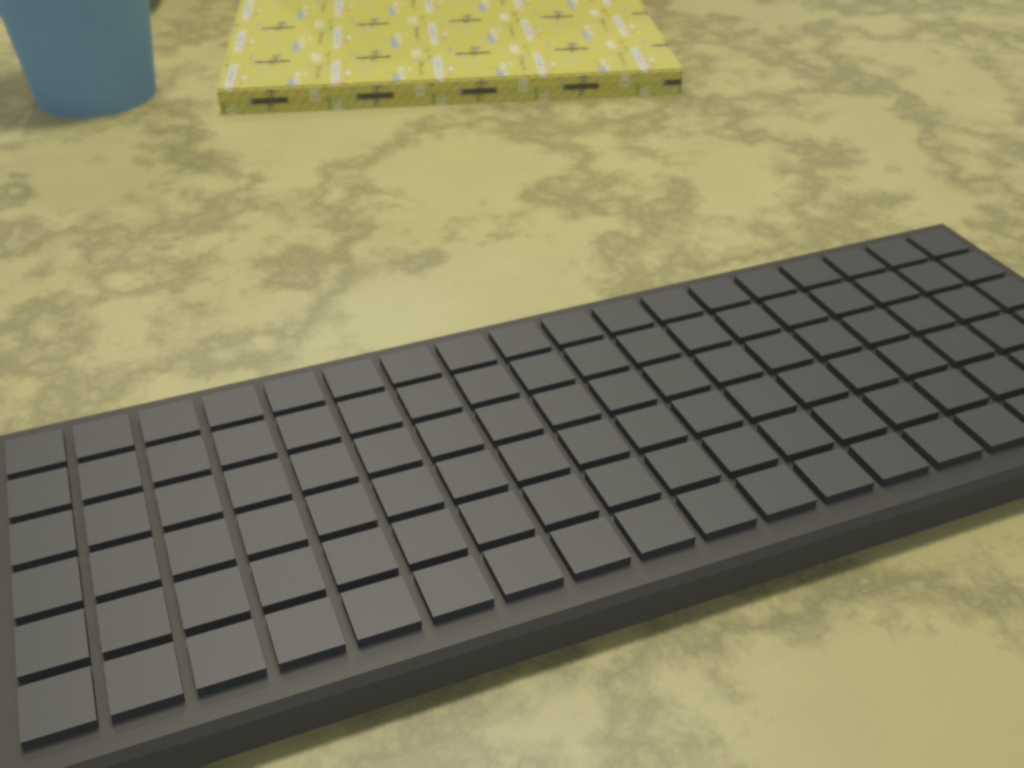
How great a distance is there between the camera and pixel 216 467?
0.316 meters

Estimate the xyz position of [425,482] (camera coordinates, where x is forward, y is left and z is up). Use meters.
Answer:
(0.306, 0.024, -0.028)

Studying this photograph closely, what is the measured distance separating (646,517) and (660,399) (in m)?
0.057

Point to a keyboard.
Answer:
(489, 496)

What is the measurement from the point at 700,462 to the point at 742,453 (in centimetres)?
1.3

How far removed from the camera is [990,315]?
0.376 meters

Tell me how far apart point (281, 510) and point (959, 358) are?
219 mm

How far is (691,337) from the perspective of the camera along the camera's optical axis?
36.3 centimetres

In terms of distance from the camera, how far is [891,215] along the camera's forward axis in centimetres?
46.7

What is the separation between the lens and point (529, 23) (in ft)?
2.040

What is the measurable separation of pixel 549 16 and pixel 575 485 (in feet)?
1.329

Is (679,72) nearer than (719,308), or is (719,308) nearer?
(719,308)

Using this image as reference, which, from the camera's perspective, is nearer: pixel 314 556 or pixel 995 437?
pixel 314 556

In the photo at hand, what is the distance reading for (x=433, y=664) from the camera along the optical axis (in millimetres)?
262

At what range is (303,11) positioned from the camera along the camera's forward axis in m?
0.640

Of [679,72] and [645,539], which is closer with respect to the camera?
[645,539]

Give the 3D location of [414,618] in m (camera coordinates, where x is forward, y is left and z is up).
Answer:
(0.267, 0.024, -0.057)

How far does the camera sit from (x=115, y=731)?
9.64 inches
